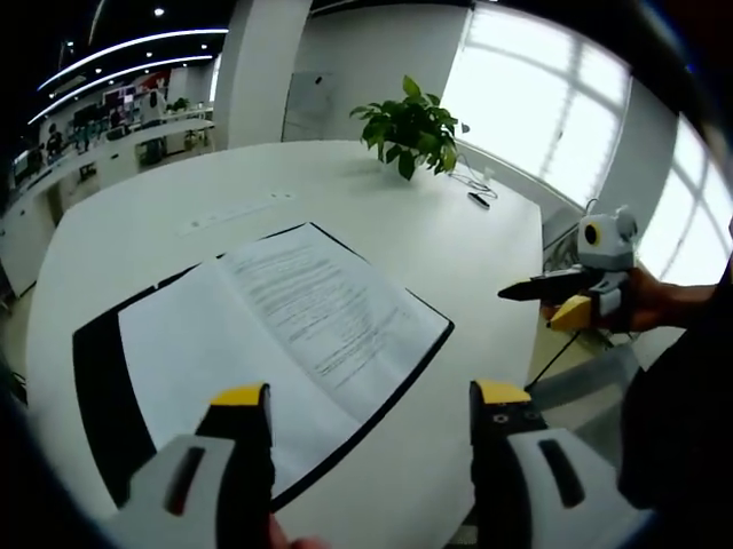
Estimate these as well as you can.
[request] The spot at (451,344) is how far from the camera?
[a] 58 cm [b] 8 cm [c] 30 cm [d] 16 cm
[reply] c
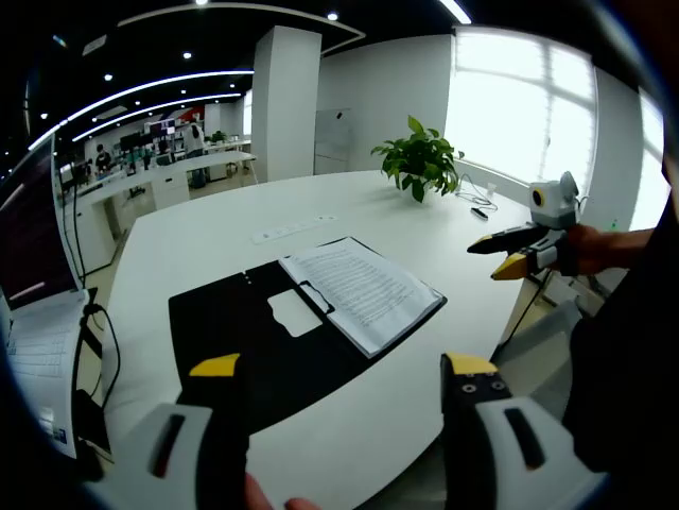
[request] The spot at (311,350) is how far from the camera?
[a] 20 cm [b] 32 cm
[reply] b
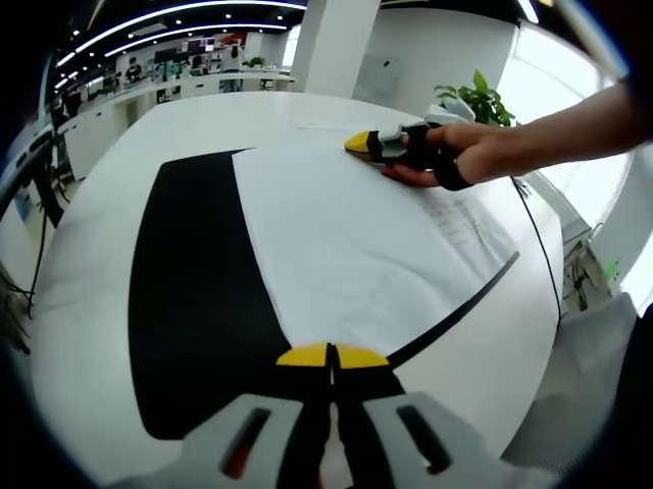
[request] The spot at (258,216) is how far from the camera?
[a] 4 cm [b] 19 cm [c] 39 cm [d] 9 cm
[reply] b
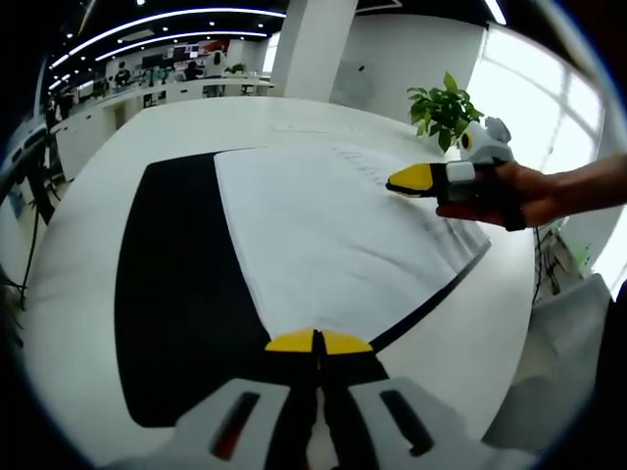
[request] The spot at (287,79) is how far from the camera?
[a] 210 cm [b] 120 cm
[reply] a
